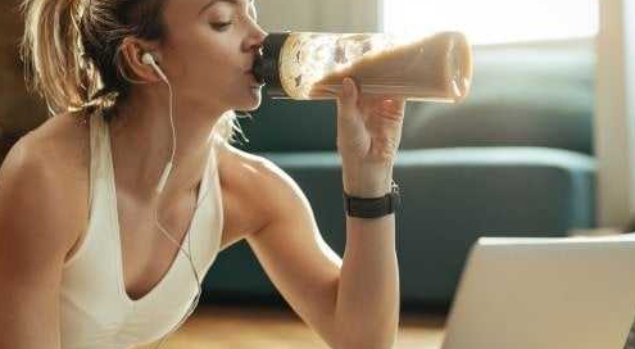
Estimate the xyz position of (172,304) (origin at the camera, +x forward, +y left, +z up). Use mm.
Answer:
(1212, 170, -153)

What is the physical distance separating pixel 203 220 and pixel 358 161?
264 mm

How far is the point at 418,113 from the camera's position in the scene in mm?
3336

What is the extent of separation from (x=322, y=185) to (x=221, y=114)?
1.71 meters

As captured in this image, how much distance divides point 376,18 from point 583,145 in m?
0.85

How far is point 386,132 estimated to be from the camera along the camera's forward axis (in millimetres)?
1047

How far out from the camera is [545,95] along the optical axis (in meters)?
3.15

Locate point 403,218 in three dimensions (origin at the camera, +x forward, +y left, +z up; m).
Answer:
(2.69, -0.22, -0.11)

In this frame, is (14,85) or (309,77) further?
(14,85)

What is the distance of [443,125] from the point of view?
3202mm

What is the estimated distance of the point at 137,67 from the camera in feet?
3.52

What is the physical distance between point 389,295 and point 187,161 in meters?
0.27

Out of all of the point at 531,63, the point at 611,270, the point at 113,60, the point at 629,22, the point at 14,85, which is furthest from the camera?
the point at 14,85

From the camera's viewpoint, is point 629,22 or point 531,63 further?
point 531,63

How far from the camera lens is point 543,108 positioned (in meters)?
3.12

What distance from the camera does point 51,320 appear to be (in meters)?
1.00

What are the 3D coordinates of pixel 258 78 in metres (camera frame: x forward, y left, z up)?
(1.02, 0.06, 0.09)

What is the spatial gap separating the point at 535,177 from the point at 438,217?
27 cm

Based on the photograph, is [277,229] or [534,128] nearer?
[277,229]

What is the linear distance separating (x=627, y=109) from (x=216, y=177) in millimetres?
1721

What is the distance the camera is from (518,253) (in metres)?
0.91

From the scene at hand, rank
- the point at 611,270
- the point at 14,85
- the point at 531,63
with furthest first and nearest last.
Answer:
the point at 14,85 → the point at 531,63 → the point at 611,270

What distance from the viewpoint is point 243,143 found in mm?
3333
